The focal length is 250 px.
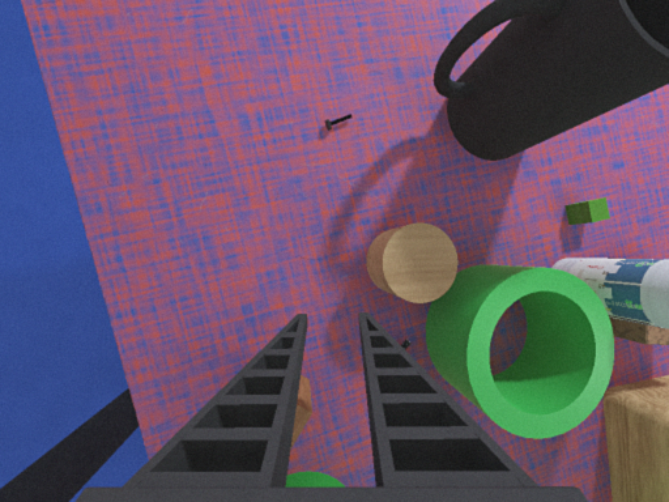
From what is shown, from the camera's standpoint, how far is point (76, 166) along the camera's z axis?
16.0 cm

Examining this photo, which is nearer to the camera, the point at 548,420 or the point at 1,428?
the point at 548,420

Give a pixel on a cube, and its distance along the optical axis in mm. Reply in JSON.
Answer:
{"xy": [587, 212], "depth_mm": 197}

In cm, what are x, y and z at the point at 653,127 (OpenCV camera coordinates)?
(29.3, -11.3, 22.7)

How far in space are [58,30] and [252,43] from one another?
0.121 meters

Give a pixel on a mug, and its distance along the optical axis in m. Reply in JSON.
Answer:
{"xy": [550, 68], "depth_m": 0.124}

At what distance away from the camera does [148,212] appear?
0.166 m

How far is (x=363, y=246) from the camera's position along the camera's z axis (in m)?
0.187

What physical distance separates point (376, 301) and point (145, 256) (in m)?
0.163

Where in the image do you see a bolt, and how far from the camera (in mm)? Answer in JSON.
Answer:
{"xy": [335, 122], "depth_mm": 180}

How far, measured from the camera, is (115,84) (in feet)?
0.537

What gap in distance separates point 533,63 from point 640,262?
0.145 meters

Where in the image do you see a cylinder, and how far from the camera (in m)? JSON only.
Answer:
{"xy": [413, 262], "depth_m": 0.154}

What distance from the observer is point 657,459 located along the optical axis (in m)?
0.184

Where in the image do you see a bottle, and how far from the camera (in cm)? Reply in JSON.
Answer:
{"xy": [626, 286], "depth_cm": 15.9}

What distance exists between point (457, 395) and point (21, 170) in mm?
1270

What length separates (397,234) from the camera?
15.2cm

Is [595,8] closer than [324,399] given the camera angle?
Yes

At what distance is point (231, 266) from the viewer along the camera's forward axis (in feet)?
0.567

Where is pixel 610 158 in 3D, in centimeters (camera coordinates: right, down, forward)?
(24.5, -8.2, 22.0)

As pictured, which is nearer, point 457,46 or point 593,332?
point 457,46

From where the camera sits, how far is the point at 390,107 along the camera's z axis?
191mm
